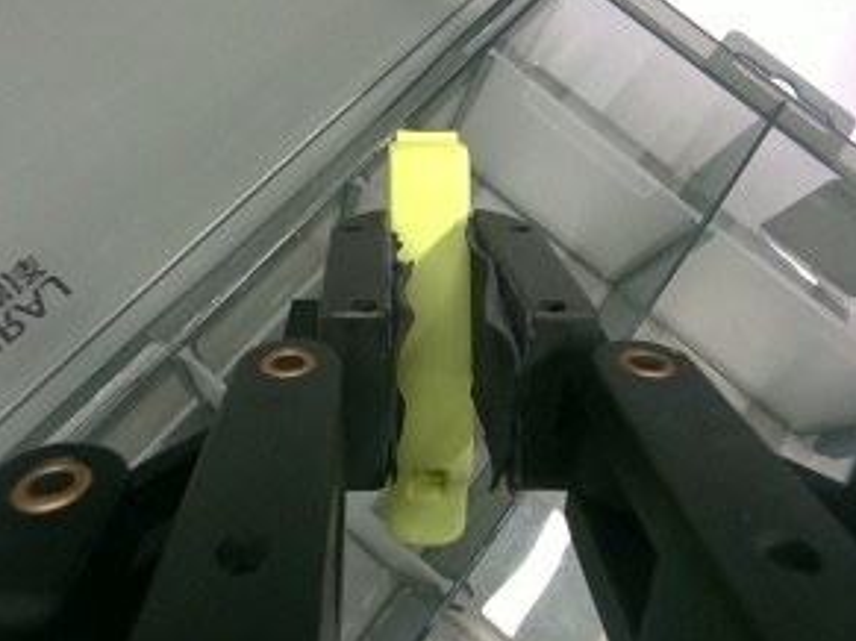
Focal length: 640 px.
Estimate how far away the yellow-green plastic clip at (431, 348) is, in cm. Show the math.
Real span ~ 6.4 cm
Edge pixels: (430, 545), (433, 133)
Apparent span = sqrt((433 - 430)**2 + (545 - 133)**2) = 412 px
Distance = focal length * real span / apparent span = 640 * 6.4 / 412 = 9.9 cm
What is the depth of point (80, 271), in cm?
14.7
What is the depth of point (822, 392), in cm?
15.4
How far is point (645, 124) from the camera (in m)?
0.188
